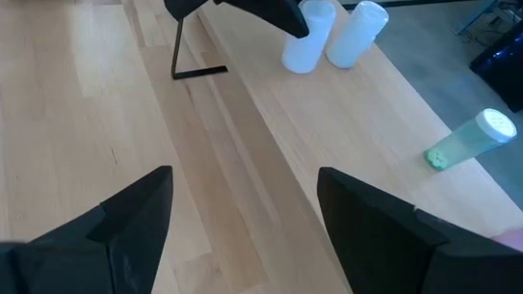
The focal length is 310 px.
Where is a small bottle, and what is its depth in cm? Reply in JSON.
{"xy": [488, 130], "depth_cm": 23.6}
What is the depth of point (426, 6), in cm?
277.5
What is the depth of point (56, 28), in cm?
47.1
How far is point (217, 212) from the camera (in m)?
0.366
